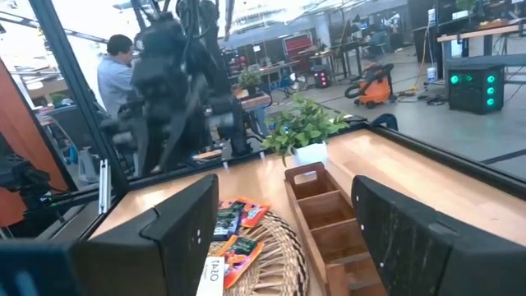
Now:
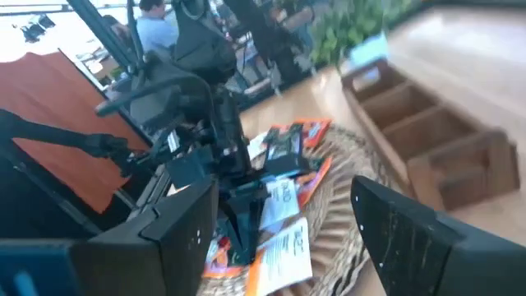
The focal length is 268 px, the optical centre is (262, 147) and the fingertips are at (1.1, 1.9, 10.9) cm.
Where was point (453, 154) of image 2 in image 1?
[363, 263]
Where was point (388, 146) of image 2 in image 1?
[313, 245]
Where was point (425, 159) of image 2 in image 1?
[341, 264]
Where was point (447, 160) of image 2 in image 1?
[358, 267]
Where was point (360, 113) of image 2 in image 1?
[295, 207]
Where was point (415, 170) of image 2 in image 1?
[332, 272]
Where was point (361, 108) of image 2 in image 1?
[297, 203]
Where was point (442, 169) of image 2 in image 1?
[353, 274]
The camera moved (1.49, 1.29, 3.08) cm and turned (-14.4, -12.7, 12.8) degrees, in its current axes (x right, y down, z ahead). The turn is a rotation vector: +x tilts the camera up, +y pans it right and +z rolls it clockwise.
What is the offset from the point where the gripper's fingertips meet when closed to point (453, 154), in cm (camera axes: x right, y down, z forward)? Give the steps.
Match in image 1: (363, 263)
Lens distortion: small, but there's too little parallax to triangulate reliably
Depth ≈ 19.8 cm
Right of the camera ≈ 14.3 cm
Down from the camera ≈ 0.6 cm
From the fingertips = (right, down, depth) - fingertips = (14.3, 0.6, 19.8) - (1.1, 1.9, 10.9) = (13.2, -1.3, 8.9) cm
Would the fingertips close on that exact spot? no
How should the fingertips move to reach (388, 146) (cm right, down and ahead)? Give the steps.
Match in image 1: (313, 245)
Lens distortion: small
Without the rotation = (313, 245) rotated by (14.4, 12.7, -12.8) degrees = (388, 158)
Disparity in y = 158 - 146 = 12 px
Pixels from centre = 158 - 147 = 11 px
Depth = (focal length × move down - pixels from centre × move ahead) / disparity = (268 × 1.29 - 11 × 3.08) / 12 = (345.72 - 33.88) / 12 = 311.84 / 12 = 26.0 cm
Right of the camera = (x - centre x) × depth / focal length = (388 - 262) × 26.0 / 268 = 12.2 cm
Down from the camera = (y - centre y) × depth / focal length = (146 - 147) × 26.0 / 268 = -0.1 cm
From the fingertips = (right, down, depth) - fingertips = (12.2, -0.1, 26.0) - (1.1, 1.9, 10.9) = (11.1, -2.0, 15.1) cm
Would the fingertips close on that exact spot? no
